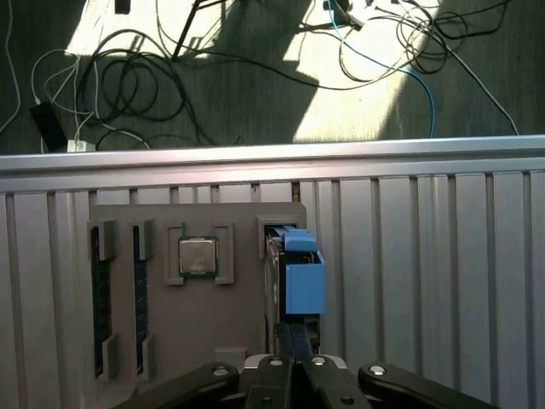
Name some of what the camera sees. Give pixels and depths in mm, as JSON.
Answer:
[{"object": "square processor", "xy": [197, 256], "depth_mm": 312}, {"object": "grey fixture", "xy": [243, 316], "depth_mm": 327}]

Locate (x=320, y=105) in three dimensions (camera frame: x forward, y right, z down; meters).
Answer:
(1.177, 0.168, -0.364)

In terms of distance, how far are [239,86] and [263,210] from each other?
0.945 meters

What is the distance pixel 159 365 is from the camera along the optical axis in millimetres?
327

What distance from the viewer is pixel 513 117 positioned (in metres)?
1.205

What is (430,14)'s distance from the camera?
3.870 feet

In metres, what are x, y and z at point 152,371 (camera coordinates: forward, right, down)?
(0.313, -0.113, 0.153)

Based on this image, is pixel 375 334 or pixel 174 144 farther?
pixel 174 144

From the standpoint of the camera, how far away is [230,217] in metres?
0.324

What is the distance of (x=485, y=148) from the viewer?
33.9 centimetres

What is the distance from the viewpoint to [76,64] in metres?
1.146

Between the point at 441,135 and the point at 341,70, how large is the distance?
0.426 m

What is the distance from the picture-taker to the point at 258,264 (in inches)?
12.87

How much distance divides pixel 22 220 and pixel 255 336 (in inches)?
9.99

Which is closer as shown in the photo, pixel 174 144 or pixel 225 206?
pixel 225 206

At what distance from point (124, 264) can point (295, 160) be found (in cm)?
19.4

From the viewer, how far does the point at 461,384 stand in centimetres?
34.6
